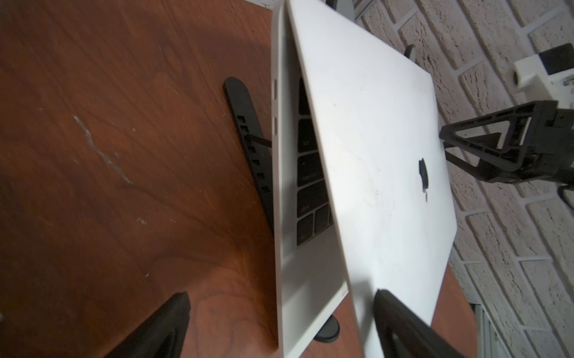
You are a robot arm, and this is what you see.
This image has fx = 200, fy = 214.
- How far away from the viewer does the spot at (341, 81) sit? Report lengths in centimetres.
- I'd estimate 9.7 cm.
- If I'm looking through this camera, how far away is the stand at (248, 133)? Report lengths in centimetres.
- Approximately 20.8 cm.
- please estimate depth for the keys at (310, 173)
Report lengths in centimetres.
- It's 12.2 cm away.
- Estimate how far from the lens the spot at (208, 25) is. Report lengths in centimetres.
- That's 23.0 cm.
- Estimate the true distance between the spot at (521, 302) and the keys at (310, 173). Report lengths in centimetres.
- Looks like 64.2 cm.
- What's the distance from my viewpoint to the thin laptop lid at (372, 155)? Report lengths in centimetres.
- 11.4 cm or so.
